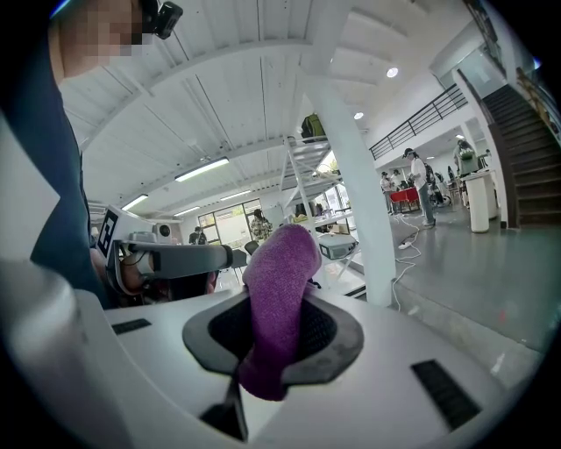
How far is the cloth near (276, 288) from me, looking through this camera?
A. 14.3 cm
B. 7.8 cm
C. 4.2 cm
B
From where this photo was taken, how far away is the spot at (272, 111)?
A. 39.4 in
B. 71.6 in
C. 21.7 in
B
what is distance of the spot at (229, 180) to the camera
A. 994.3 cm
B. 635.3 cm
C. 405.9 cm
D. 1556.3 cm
C
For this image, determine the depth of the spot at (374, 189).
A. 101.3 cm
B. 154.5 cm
A
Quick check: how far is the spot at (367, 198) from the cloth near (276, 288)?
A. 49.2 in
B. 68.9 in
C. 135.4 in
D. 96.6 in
A
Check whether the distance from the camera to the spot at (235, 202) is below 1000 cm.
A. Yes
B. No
A
